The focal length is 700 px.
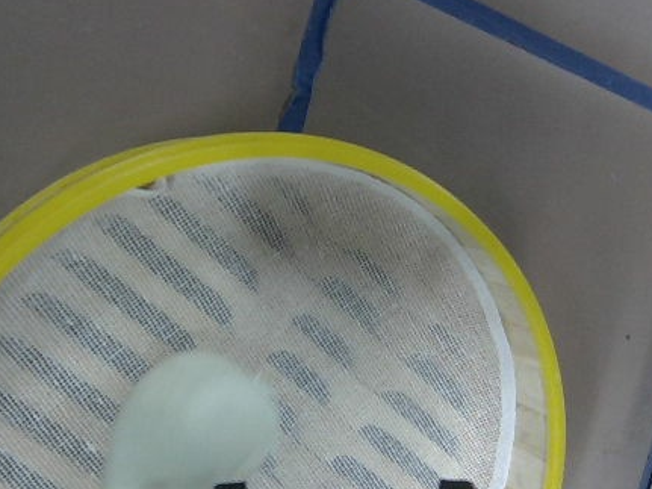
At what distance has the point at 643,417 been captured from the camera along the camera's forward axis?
0.360m

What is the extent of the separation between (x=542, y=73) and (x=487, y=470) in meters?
0.170

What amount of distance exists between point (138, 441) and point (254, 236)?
80 mm

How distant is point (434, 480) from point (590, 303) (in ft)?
0.394

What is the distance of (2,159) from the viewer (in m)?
0.223

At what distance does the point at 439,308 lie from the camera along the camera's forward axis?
0.883 ft

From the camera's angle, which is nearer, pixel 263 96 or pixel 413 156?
pixel 263 96

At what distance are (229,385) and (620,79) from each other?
0.227m

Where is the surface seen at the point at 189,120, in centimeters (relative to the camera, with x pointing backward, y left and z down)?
(-24.8, 4.8, -4.4)

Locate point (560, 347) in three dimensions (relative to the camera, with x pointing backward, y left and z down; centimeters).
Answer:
(-33.2, -11.0, 4.8)

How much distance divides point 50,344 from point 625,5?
284 mm

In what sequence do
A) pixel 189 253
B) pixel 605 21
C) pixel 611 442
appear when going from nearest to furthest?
pixel 189 253, pixel 605 21, pixel 611 442

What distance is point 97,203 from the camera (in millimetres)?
196

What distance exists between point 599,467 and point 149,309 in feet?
0.812

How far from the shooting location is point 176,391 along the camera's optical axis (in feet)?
0.774

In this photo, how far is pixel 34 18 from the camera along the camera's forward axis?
0.223 m

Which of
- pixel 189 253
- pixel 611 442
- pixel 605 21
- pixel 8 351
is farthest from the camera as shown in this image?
pixel 611 442

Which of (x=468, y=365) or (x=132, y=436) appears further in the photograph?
(x=468, y=365)

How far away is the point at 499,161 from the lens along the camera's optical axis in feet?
1.005

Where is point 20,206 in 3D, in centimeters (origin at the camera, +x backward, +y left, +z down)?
(-22.5, 10.0, -1.2)

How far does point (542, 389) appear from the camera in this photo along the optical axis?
272 mm

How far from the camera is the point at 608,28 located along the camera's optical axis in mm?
324

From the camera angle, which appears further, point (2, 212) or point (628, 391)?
point (628, 391)
